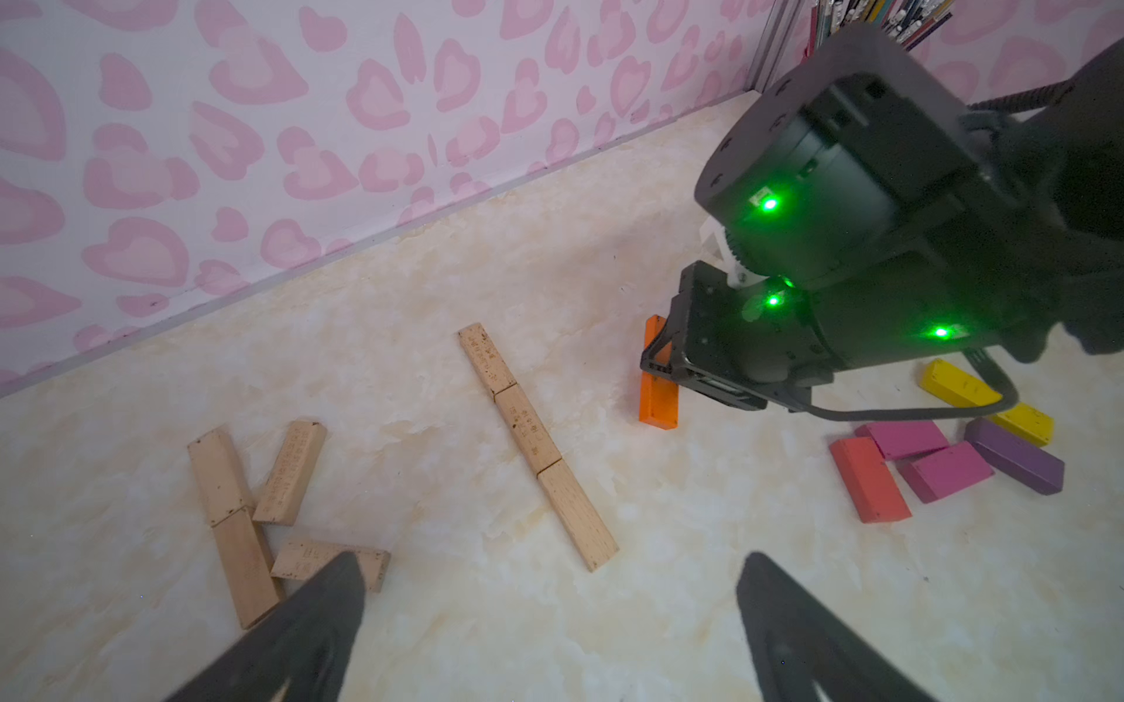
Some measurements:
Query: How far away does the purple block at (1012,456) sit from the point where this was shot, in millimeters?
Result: 319mm
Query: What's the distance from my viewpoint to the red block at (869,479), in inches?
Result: 12.2in
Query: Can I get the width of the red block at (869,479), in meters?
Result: 0.036m
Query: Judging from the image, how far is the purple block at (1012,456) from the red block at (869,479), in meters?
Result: 0.126m
